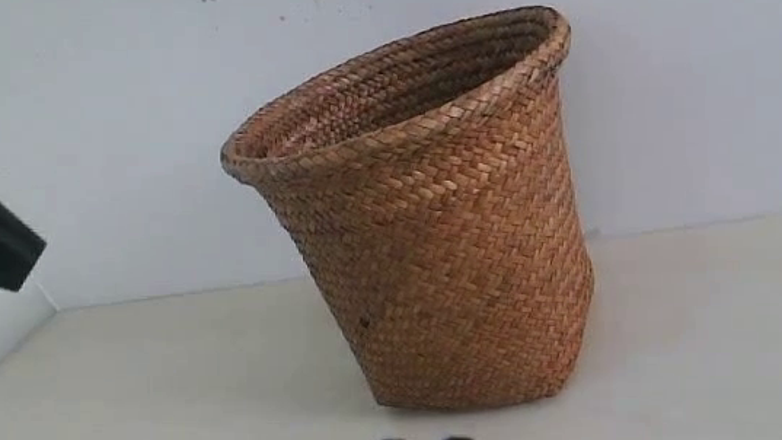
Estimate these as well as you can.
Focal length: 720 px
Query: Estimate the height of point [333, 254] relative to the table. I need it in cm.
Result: 16.6 centimetres
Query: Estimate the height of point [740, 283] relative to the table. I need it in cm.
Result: 0.0 centimetres
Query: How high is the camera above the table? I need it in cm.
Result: 35.6 centimetres
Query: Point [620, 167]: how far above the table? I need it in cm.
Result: 7.4 centimetres
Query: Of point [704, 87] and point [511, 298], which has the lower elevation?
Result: point [511, 298]
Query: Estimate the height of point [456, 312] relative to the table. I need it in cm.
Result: 10.3 centimetres
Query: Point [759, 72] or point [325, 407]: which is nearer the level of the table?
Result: point [325, 407]
